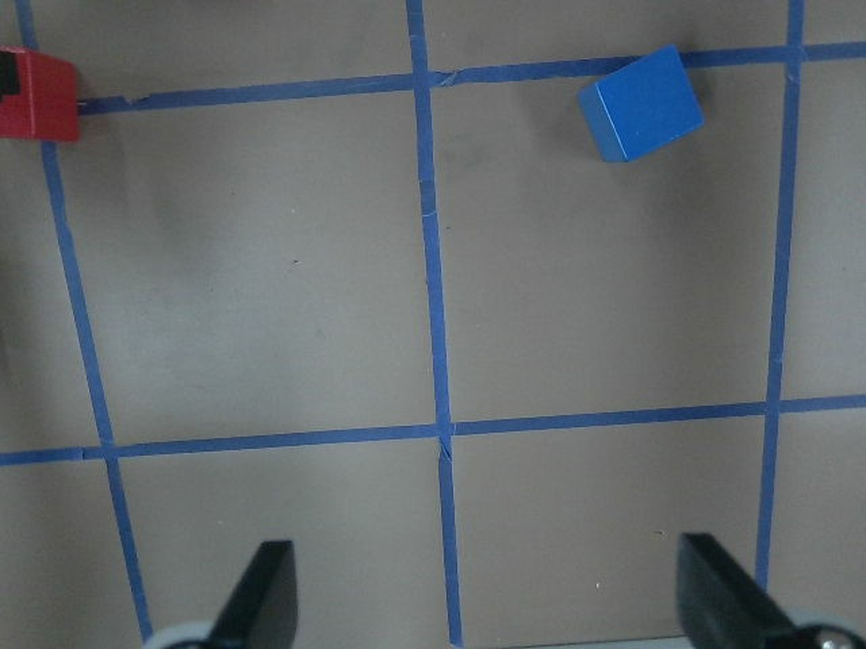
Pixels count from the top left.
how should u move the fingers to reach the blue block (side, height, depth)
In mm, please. right: 104 mm, then up: 158 mm, then forward: 214 mm
